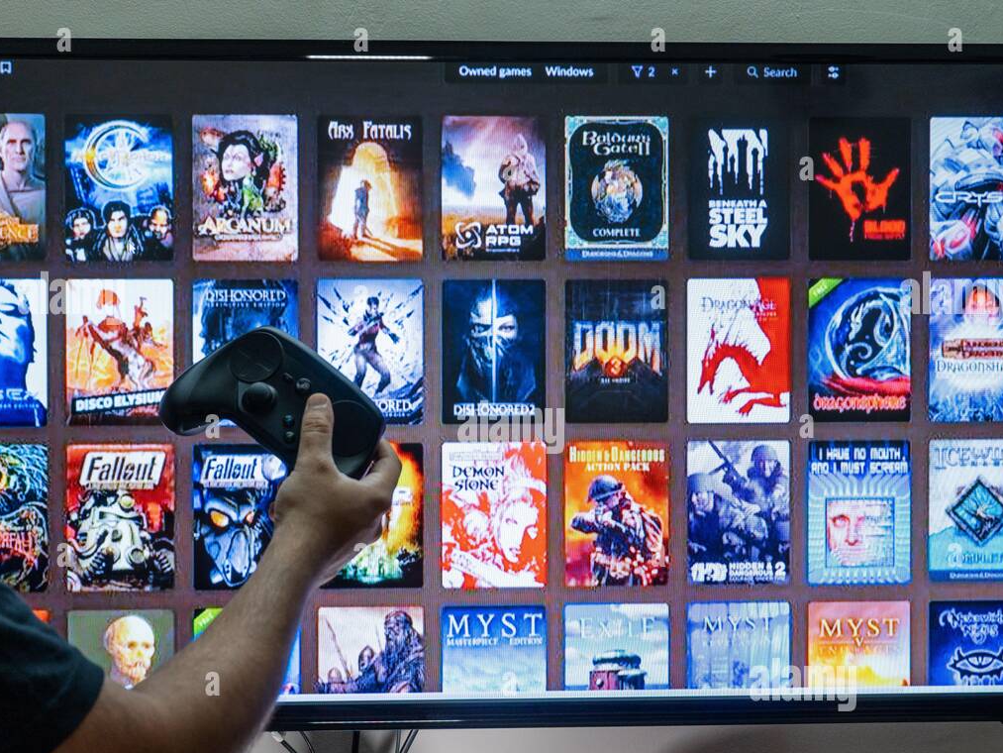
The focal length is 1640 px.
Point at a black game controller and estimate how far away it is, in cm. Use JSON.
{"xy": [274, 398], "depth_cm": 114.2}
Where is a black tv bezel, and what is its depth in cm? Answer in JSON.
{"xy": [592, 54], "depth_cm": 127.4}
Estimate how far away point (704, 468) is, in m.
1.29
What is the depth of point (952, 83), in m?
1.29
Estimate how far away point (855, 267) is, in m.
1.29
